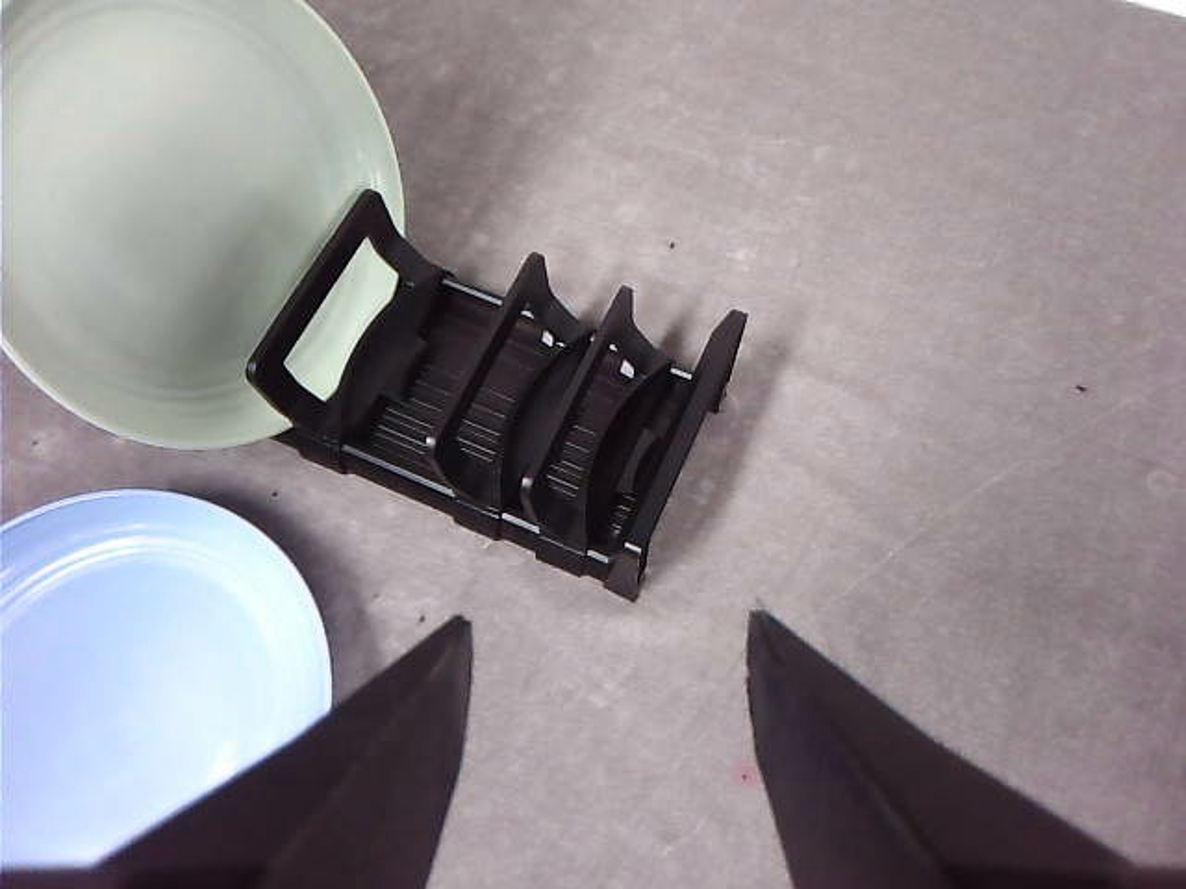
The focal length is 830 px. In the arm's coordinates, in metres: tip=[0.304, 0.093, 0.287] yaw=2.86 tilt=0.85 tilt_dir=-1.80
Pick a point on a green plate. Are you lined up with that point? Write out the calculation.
Green plate: pixel (167, 204)
Spot straight below the gripper: (634, 796)
Gap right in the picture ≈ -0.190 m
Gap up in the picture ≈ 0.214 m
Picture right, in the arm's axes = (cos(yaw), sin(yaw)) = (cos(2.86), sin(2.86)) = (-0.961, 0.278)
Picture up, in the arm's axes = (-sin(yaw), cos(yaw)) = (-0.278, -0.961)
Move = gap right × picture right + gap up × picture up = -0.190 × (-0.961, 0.278) + 0.214 × (-0.278, -0.961) = (0.123, -0.258) m
New position = tip + move = (0.304, 0.093) + (0.123, -0.258) = (0.427, -0.165) m
Length of the move = √(0.123² + (-0.258)²) = 0.286 m
Lined up (within 0.02 m)? 0.286 ≥ 0.02, so no
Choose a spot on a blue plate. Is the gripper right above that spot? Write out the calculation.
Blue plate: pixel (128, 649)
Spot straight below the gripper: (634, 796)
Gap right in the picture ≈ -0.225 m
Gap up in the picture ≈ 0.058 m
Picture right, in the arm's axes = (cos(yaw), sin(yaw)) = (cos(2.86), sin(2.86)) = (-0.961, 0.278)
Picture up, in the arm's axes = (-sin(yaw), cos(yaw)) = (-0.278, -0.961)
Move = gap right × picture right + gap up × picture up = -0.225 × (-0.961, 0.278) + 0.058 × (-0.278, -0.961) = (0.200, -0.118) m
New position = tip + move = (0.304, 0.093) + (0.200, -0.118) = (0.504, -0.025) m
Length of the move = √(0.200² + (-0.118)²) = 0.232 m
Lined up (within 0.02 m)? 0.232 ≥ 0.02, so no
